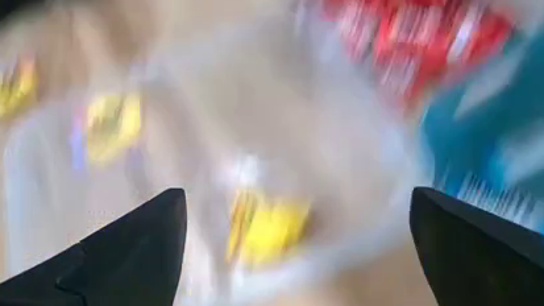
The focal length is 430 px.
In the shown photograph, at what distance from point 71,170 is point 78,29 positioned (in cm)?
21.4

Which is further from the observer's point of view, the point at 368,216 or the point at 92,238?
the point at 368,216

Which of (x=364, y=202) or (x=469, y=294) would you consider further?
(x=364, y=202)

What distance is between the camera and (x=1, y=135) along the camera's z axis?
51.0cm

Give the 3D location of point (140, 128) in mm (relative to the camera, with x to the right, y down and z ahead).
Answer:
(-147, -27, 471)

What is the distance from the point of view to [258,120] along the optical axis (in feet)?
1.465

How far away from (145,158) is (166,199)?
375 mm

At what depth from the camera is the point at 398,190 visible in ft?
1.270

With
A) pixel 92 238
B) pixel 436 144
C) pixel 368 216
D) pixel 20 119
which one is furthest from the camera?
pixel 20 119

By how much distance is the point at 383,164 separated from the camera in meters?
0.400

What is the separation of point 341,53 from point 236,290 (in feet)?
0.870

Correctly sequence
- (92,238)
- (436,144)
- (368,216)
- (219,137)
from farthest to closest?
1. (219,137)
2. (368,216)
3. (436,144)
4. (92,238)

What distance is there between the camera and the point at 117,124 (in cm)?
47.9

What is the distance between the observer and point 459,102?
1.035 ft

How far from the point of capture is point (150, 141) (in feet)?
1.516

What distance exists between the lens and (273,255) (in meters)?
0.384

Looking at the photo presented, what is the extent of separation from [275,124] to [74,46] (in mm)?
307

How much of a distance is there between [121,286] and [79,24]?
0.585 m

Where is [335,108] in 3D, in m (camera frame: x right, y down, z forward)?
(0.064, -0.045, 0.434)

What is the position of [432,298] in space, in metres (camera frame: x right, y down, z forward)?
(0.127, 0.115, 0.346)

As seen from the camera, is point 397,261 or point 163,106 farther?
point 163,106

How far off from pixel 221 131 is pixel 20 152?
247mm

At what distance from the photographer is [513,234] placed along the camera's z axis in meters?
0.080
